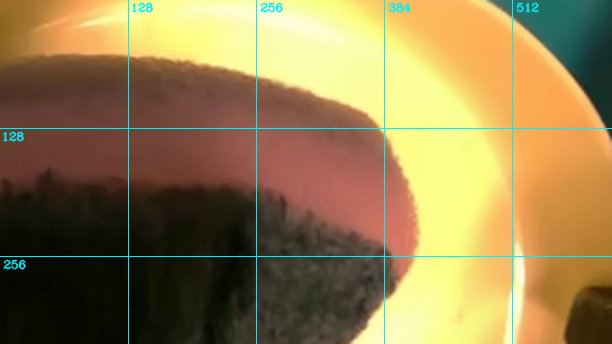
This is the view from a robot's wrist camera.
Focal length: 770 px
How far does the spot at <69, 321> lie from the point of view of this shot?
3 inches
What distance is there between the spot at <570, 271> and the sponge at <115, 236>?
5 inches
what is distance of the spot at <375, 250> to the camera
3 inches
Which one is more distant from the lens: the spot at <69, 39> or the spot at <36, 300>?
The spot at <69, 39>
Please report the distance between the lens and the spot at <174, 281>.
3 inches
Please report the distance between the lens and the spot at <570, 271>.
7 inches
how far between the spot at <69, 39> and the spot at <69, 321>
3 inches
